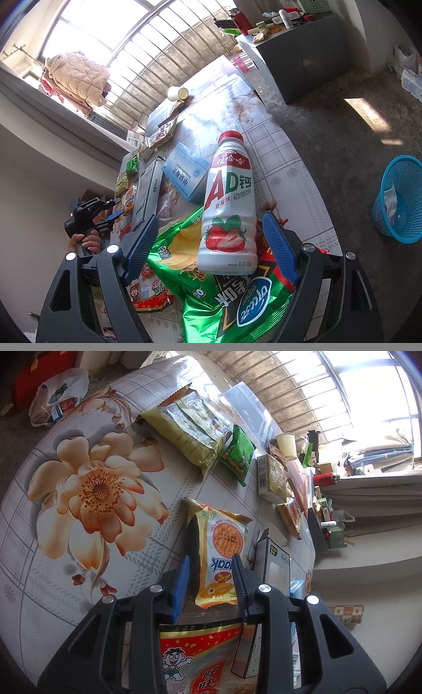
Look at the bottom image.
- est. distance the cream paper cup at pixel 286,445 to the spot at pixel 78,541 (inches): 21.8
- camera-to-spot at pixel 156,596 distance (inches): 2.8
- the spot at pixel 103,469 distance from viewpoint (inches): 4.1
